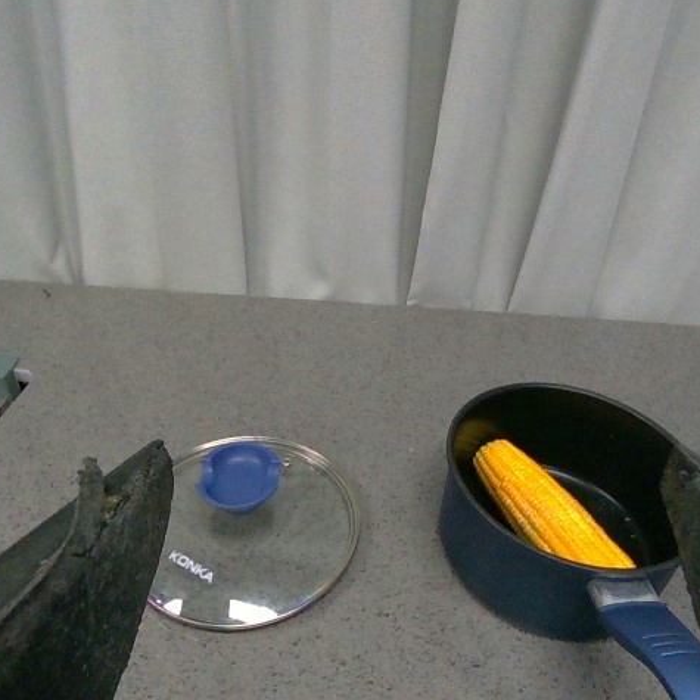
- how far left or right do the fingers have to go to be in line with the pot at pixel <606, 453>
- 18.1 centimeters right
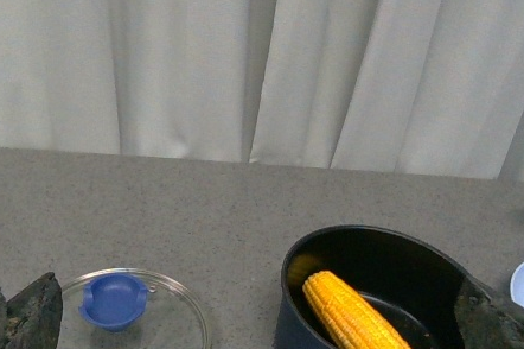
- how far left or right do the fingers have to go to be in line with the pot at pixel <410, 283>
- 18.0 centimeters right
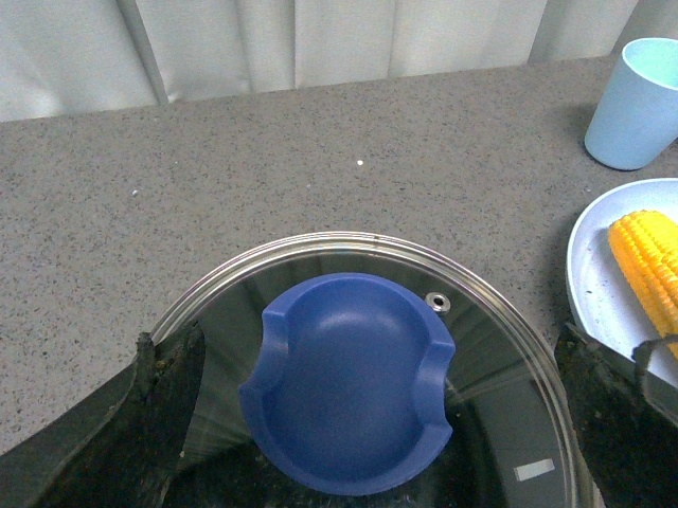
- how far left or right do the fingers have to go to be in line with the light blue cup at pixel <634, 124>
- 22.2 centimeters right
